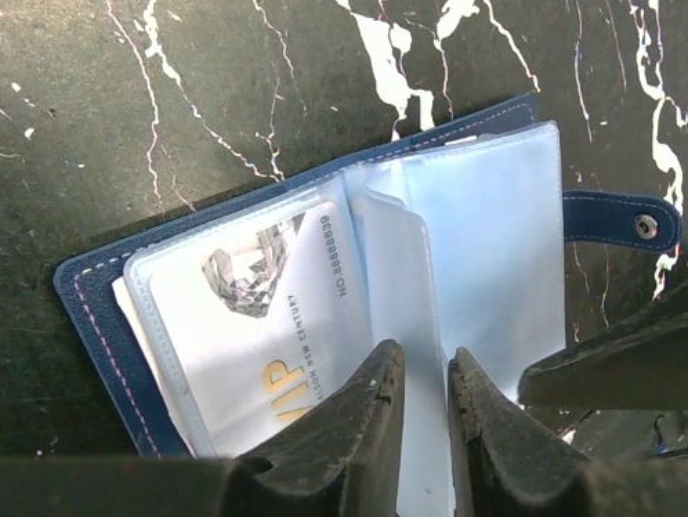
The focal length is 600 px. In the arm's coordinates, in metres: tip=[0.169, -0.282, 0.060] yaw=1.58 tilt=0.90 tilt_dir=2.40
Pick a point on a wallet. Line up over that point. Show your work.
Wallet: pixel (234, 308)
Spot straight below the gripper: (423, 354)
Gap right in the picture ≈ -0.033 m
Gap up in the picture ≈ 0.010 m
Picture right, in the arm's axes = (cos(yaw), sin(yaw)) = (cos(1.58), sin(1.58)) = (-0.009, 1.000)
Picture up, in the arm's axes = (-sin(yaw), cos(yaw)) = (-1.000, -0.009)
Move = gap right × picture right + gap up × picture up = -0.033 × (-0.009, 1.000) + 0.010 × (-1.000, -0.009) = (-0.010, -0.033) m
Target = tip + move = (0.169, -0.282) + (-0.010, -0.033) = (0.159, -0.315) m
Length of the move = √((-0.010)² + (-0.033)²) = 0.034 m
Lined up already (within 0.02 m)? 0.034 ≥ 0.02, so no
